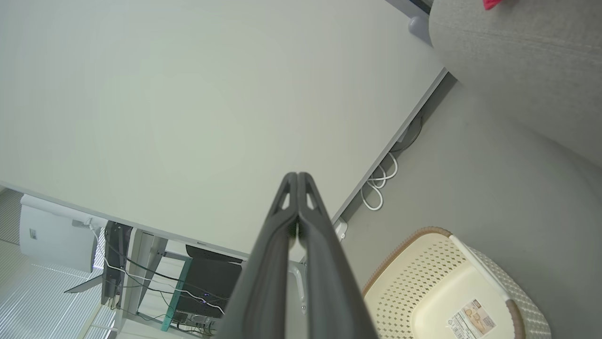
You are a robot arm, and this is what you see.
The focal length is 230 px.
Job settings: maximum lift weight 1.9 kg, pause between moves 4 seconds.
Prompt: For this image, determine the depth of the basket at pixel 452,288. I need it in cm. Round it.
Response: 48

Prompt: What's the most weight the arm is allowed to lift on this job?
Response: The maximum lift weight is 1.9 kg.

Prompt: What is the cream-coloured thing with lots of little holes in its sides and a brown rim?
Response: It's a plastic basket.

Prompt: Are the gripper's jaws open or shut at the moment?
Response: The gripper is closed, with its two fingertips together.

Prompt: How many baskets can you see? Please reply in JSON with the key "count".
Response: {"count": 1}

